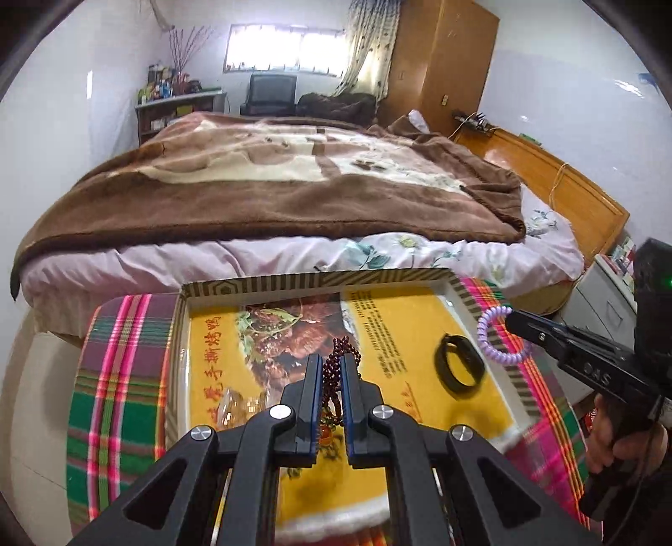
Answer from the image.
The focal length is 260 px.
Prompt: I'm checking: the spot at pixel [367, 147] further than 30 in from the camera?
Response: Yes

Prompt: In this picture, how far from the camera is the spot at pixel [490, 253]? Use a full sentence.
Response: The spot at pixel [490, 253] has a depth from the camera of 22.9 in.

Prompt: Is the spot at pixel [404, 209] less than 10 in from the camera?
Response: No

Prompt: Which is closer to the camera if you compare the spot at pixel [298, 424] and the spot at pixel [163, 379]? Use a full sentence.
Response: Checking the spot at pixel [298, 424] against the spot at pixel [163, 379], the one with less depth is the spot at pixel [298, 424].

Prompt: Range to the spot at pixel [248, 379]? Use a full sentence.
Response: The distance from the camera to the spot at pixel [248, 379] is 8.1 in.

Prompt: Taking depth into account, what's the distance between the spot at pixel [248, 379] and the spot at pixel [404, 209]? Use a full sentence.
Response: The direct distance between the spot at pixel [248, 379] and the spot at pixel [404, 209] works out to 22.9 in.

Prompt: Report the depth value at the spot at pixel [509, 371]. Use a full sentence.
Response: In camera coordinates, the spot at pixel [509, 371] has a depth of 9.0 in.

Prompt: How much is the distance from the spot at pixel [509, 371] to the spot at pixel [367, 147]? Reply in plain English.
Response: Straight-line distance, the spot at pixel [509, 371] to the spot at pixel [367, 147]: 48.5 in.

